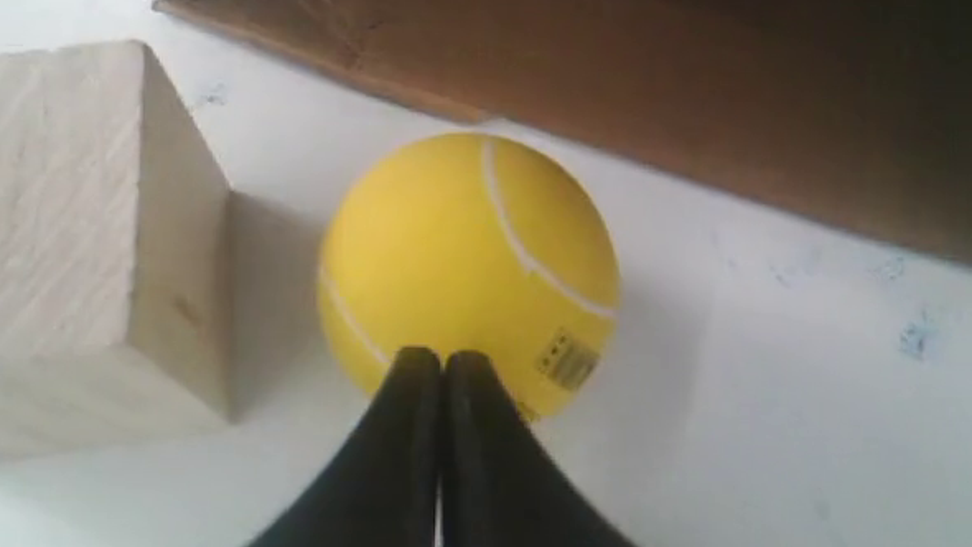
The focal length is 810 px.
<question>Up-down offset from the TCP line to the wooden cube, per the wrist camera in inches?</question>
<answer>up 1</answer>
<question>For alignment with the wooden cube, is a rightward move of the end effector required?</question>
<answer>No.</answer>
